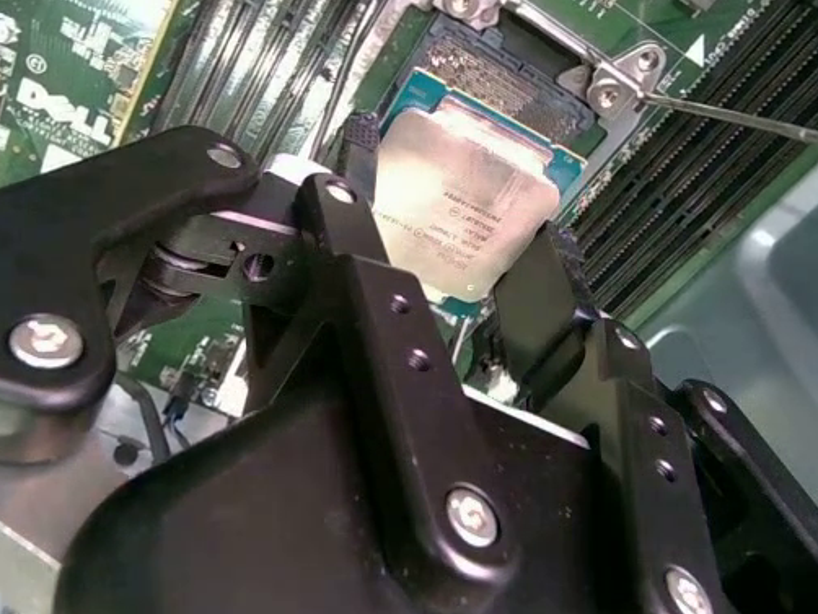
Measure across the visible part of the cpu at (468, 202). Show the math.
True size ≈ 4.2 cm
Endpoints: (377, 150), (532, 239)
Apparent size = √((532 - 377)² + (239 - 150)²) = 179 px
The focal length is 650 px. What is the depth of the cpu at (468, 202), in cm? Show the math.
Distance from the camera = focal length × true size / apparent size = 650 × 4.2 / 179 = 15.3 cm
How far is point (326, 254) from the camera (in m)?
0.10
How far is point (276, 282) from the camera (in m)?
0.11
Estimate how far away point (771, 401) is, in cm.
16.7
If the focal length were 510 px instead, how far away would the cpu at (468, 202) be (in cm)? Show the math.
Distance from the camera = focal length × true size / apparent size = 510 × 4.2 / 179 = 12.0 cm
